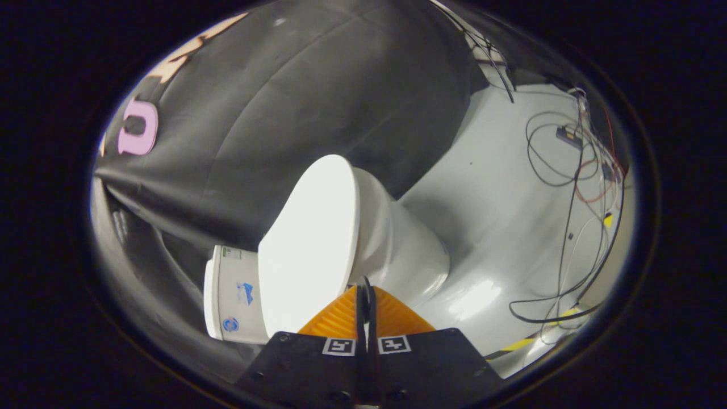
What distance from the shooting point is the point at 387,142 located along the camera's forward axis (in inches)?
18.36

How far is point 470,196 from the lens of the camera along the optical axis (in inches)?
15.10

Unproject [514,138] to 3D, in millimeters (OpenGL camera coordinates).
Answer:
(380, 211, -325)

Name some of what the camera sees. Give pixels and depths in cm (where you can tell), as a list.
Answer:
- toilet lid (309, 244)
- bowl (400, 244)
- tank (232, 295): 32.5 cm

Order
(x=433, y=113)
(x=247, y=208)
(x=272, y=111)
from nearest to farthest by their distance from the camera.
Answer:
(x=272, y=111) → (x=433, y=113) → (x=247, y=208)

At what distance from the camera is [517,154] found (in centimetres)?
31.2

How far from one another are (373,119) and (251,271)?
594 mm

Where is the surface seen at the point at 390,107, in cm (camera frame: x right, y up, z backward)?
(5.4, 29.1, -39.0)

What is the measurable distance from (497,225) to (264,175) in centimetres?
62.7

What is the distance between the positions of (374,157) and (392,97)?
20.0 cm

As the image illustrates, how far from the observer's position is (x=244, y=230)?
0.623 m

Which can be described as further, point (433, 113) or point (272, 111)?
point (433, 113)

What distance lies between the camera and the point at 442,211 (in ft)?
1.398

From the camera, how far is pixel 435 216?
0.436m

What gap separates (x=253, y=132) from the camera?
0.369 metres

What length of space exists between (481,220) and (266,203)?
2.098 feet

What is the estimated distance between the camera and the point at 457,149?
1.502 ft

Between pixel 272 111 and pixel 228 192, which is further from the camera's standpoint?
pixel 228 192
